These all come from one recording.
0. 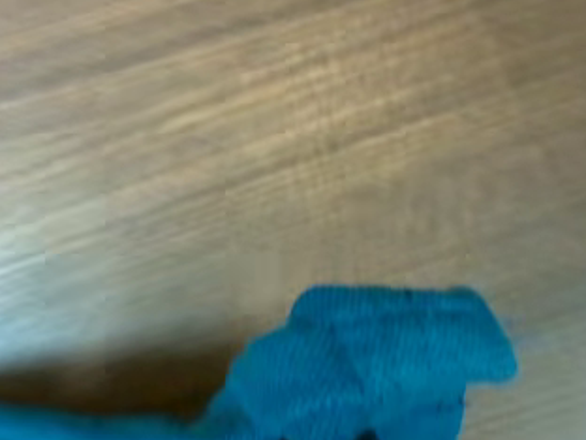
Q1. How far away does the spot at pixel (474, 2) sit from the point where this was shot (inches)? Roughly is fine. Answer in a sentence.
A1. The depth at the spot at pixel (474, 2) is 8 in.

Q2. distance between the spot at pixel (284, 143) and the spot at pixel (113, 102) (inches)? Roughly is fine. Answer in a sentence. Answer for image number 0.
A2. A string stretched from the spot at pixel (284, 143) to the spot at pixel (113, 102) would measure 2 in.

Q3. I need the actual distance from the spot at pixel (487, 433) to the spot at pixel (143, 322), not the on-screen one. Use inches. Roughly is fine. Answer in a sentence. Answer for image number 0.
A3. The Euclidean distance from the spot at pixel (487, 433) to the spot at pixel (143, 322) measures 4 in.

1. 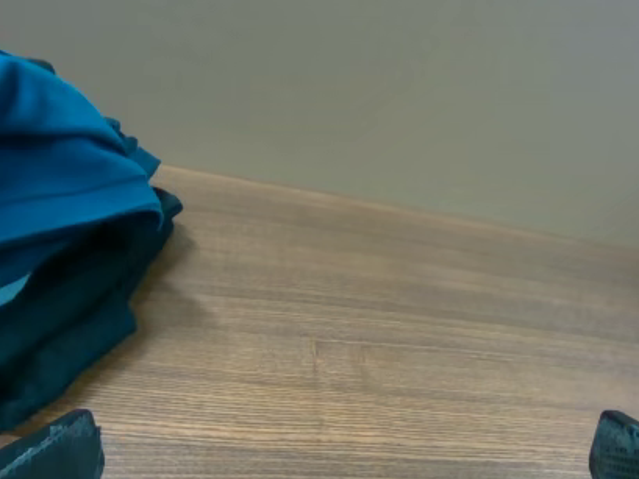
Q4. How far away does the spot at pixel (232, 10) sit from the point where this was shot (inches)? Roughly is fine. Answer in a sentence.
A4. In camera coordinates, the spot at pixel (232, 10) has a depth of 21 in.

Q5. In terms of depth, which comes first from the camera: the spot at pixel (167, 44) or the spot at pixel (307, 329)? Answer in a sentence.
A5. Comparing how far the spot at pixel (167, 44) and the spot at pixel (307, 329) are from the camera, the nearer is the spot at pixel (307, 329).

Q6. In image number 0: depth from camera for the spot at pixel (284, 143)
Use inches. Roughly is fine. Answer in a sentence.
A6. In camera coordinates, the spot at pixel (284, 143) has a depth of 8 in.

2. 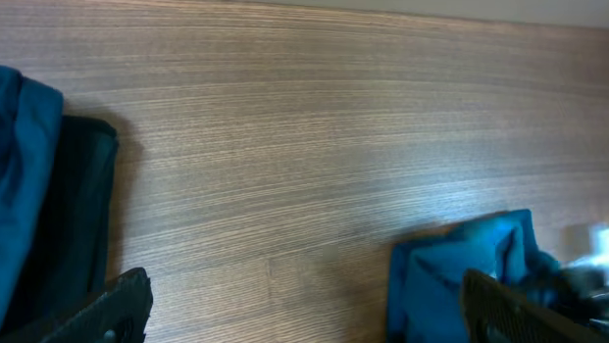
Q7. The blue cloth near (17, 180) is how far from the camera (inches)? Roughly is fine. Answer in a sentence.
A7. The estimated depth of the blue cloth near (17, 180) from the camera is 8 in.

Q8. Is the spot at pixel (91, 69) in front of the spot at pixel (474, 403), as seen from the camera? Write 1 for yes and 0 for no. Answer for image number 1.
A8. 0

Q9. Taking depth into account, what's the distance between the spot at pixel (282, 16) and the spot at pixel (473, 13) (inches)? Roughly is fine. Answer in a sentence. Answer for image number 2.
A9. Measured in 3D, the distance from the spot at pixel (282, 16) to the spot at pixel (473, 13) is 11 in.

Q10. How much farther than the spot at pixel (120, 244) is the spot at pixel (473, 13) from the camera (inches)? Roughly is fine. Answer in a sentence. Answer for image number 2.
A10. Relative to the spot at pixel (120, 244), the spot at pixel (473, 13) is further back by 6 in.

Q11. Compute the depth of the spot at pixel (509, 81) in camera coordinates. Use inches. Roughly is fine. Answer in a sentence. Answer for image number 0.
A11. In camera coordinates, the spot at pixel (509, 81) has a depth of 8 in.

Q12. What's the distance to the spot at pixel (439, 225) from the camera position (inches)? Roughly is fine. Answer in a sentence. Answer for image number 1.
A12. Seen from the camera, the spot at pixel (439, 225) lies at a depth of 25 in.

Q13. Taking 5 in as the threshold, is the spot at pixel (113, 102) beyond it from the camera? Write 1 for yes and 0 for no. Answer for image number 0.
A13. 1

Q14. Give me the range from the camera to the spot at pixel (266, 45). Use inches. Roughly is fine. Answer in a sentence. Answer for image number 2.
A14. Along the camera's viewing axis, the spot at pixel (266, 45) is 14 in out.

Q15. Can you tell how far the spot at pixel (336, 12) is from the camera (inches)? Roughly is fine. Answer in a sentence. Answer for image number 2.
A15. The spot at pixel (336, 12) sits 15 in from the camera.

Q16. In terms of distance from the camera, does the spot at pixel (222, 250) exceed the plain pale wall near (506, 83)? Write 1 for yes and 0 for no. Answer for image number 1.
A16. 0

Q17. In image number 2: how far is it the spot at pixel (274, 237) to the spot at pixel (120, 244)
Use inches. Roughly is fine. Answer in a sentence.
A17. A straight line from the spot at pixel (274, 237) to the spot at pixel (120, 244) would be 5 in long.

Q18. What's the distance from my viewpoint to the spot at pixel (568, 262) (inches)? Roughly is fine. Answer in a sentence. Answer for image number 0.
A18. The depth of the spot at pixel (568, 262) is 7 in.

